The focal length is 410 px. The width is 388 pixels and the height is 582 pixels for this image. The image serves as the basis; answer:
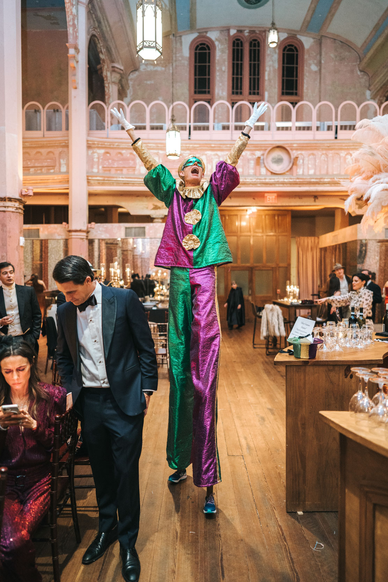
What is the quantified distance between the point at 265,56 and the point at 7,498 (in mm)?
14124

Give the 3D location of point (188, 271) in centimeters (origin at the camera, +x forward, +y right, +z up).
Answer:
(261, -3, 12)

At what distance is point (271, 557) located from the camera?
6.90ft

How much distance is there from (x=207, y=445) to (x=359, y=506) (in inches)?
42.9

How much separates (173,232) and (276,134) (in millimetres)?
8230

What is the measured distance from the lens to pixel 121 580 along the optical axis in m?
1.95

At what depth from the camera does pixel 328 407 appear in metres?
2.51

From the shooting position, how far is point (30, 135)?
31.7 ft

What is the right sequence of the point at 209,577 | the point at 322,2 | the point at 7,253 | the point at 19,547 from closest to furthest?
the point at 19,547 < the point at 209,577 < the point at 7,253 < the point at 322,2

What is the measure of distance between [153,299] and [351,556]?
7396 millimetres

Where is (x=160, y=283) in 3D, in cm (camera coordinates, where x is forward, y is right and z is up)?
(964, -78, 18)

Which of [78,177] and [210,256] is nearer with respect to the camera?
[210,256]

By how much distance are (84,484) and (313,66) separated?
13975mm

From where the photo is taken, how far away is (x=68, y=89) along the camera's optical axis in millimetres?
9945

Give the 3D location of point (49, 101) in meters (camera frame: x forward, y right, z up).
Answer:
(11.46, -4.03, 5.26)

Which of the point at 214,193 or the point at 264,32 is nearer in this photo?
the point at 214,193

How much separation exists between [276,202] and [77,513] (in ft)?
30.9

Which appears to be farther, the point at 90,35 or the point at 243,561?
the point at 90,35

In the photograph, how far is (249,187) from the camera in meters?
10.1

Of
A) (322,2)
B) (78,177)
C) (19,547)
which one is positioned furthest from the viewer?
(322,2)

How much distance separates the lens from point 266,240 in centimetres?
1280

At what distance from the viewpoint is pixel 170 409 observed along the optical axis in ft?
8.75

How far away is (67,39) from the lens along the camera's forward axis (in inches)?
449
